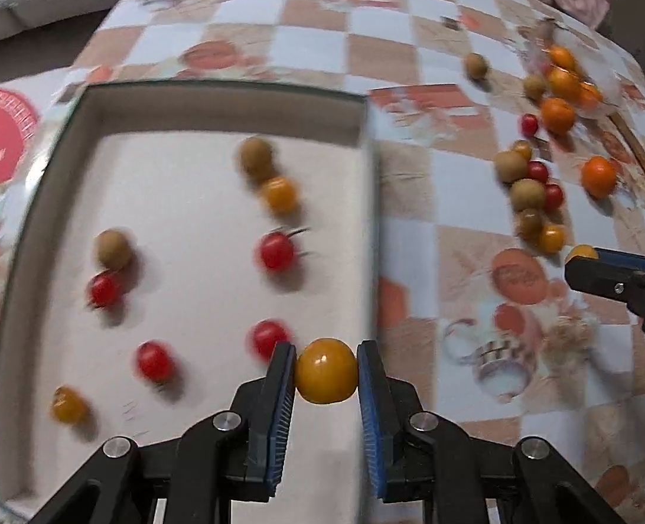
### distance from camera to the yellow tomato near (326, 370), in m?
0.109 meters

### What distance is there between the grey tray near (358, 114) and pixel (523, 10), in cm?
37.6 centimeters

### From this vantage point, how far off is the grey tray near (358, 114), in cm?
23.0 centimeters

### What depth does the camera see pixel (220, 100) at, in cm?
22.4 centimeters

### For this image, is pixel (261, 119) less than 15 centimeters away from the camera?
no

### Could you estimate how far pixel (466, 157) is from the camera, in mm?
254 millimeters

